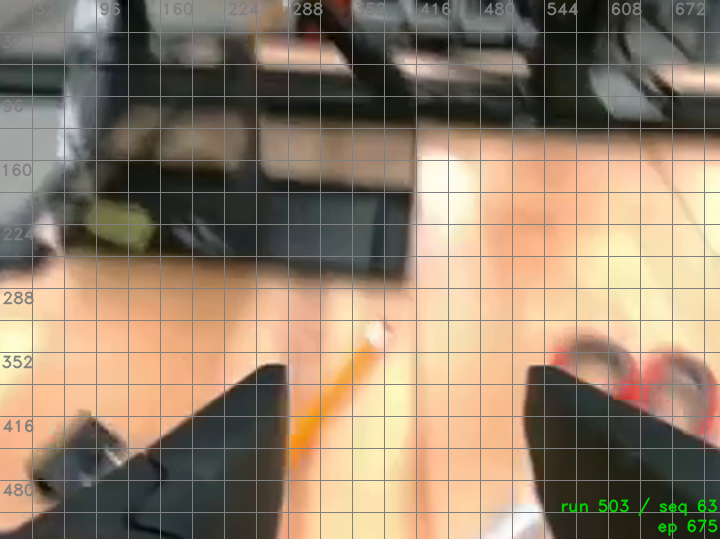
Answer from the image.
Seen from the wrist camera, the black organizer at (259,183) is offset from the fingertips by 0.063 m left.
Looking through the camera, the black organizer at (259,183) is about 0.465 m away.
